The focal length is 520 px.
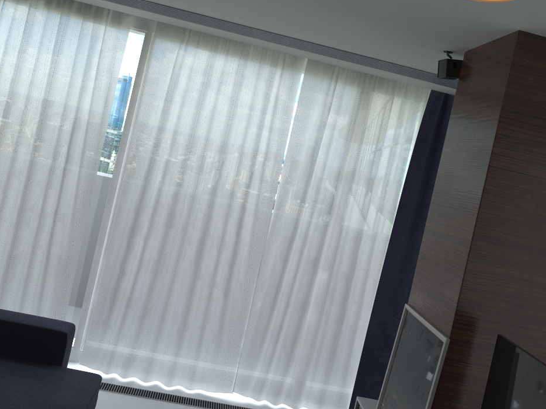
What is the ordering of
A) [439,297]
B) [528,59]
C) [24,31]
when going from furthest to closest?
[24,31] > [439,297] > [528,59]

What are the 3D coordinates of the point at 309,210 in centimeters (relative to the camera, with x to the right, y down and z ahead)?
(27, 5, 385)

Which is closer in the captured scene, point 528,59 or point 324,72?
point 528,59

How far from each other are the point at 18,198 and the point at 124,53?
1289 millimetres

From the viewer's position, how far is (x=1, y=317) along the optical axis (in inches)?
124

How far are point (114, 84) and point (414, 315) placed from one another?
8.37 feet

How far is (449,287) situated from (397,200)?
1.61 m

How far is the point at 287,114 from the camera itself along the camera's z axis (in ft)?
12.3

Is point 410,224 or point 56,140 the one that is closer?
point 56,140

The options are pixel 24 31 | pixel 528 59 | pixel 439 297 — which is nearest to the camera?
pixel 528 59

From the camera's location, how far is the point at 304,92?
3.75 meters

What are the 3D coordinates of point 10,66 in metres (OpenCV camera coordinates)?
(-1.87, -0.99, 3.62)

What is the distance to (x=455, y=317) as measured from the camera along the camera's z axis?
2236mm

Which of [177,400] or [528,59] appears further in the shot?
[177,400]

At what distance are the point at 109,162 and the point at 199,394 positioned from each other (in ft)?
5.96

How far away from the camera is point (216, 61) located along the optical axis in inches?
144

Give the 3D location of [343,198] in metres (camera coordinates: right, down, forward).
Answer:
(0.53, -0.05, 3.88)

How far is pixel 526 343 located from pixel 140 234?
8.42ft

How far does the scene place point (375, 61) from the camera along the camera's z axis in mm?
3259

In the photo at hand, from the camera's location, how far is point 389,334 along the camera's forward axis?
3.96 m

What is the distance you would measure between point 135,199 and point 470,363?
2470 millimetres

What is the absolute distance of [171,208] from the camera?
3.71 meters

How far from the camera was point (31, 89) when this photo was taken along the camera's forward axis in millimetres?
3602
